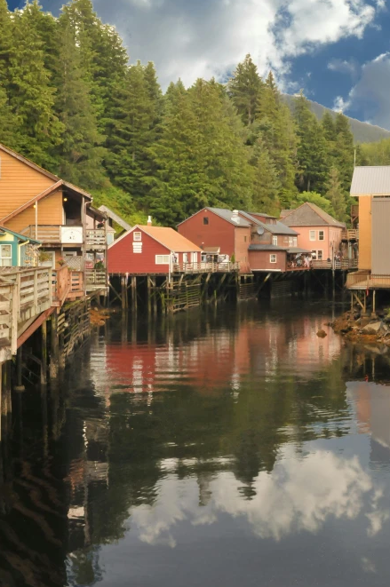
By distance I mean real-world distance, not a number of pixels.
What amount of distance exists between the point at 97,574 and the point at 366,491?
23.7 feet

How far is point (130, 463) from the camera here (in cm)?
1819

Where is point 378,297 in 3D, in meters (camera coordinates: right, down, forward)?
(11.85, 0.28, 44.05)

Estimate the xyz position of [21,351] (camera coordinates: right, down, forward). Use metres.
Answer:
(-6.35, 2.11, 24.97)

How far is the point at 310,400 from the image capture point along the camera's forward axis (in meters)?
25.4

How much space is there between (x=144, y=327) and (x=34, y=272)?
1116 inches

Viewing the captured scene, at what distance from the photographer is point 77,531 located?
1402 cm

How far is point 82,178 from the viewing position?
212 feet

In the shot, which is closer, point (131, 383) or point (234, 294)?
point (131, 383)

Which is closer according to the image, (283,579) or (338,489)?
(283,579)

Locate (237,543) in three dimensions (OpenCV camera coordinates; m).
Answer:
(0.86, 5.06, 13.89)

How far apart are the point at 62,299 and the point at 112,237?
35334 millimetres

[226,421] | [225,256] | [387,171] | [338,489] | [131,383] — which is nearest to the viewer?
[338,489]

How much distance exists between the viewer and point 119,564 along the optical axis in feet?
42.6

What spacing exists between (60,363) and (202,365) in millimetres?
7032

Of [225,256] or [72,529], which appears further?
[225,256]

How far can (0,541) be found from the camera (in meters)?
13.2

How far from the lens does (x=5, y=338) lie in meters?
12.0

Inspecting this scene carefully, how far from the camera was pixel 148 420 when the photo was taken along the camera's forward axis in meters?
22.4

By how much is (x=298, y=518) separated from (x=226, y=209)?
6393cm

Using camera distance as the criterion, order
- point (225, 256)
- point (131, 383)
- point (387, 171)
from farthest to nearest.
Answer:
point (225, 256)
point (387, 171)
point (131, 383)

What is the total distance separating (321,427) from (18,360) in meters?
10.7

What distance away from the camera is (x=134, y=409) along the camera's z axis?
77.8ft
